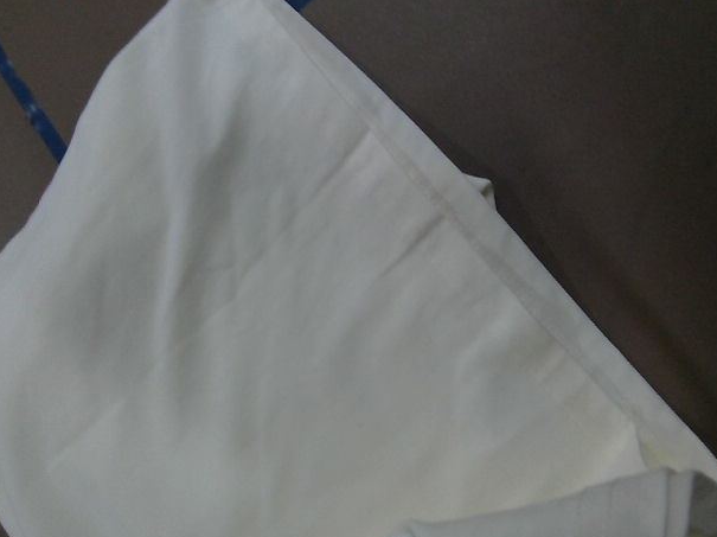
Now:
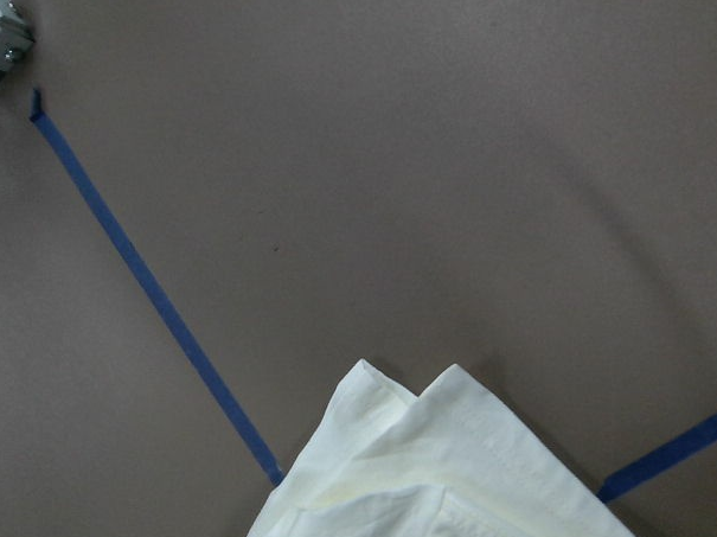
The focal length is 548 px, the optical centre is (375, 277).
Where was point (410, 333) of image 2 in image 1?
out of view
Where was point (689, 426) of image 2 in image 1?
out of view
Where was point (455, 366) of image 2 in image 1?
out of view
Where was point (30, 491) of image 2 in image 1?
out of view
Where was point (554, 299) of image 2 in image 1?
out of view
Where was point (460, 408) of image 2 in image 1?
out of view
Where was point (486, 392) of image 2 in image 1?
out of view
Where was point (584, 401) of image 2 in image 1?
out of view
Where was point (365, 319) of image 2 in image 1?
out of view
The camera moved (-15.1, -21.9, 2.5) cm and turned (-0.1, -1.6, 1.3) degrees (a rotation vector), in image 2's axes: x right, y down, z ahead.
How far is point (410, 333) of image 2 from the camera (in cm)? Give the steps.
Same point in image 1: out of view, so can't triangulate
Estimated depth ≈ 27.0 cm
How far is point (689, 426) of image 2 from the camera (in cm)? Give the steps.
Same point in image 1: out of view, so can't triangulate
Estimated depth ≈ 23.7 cm
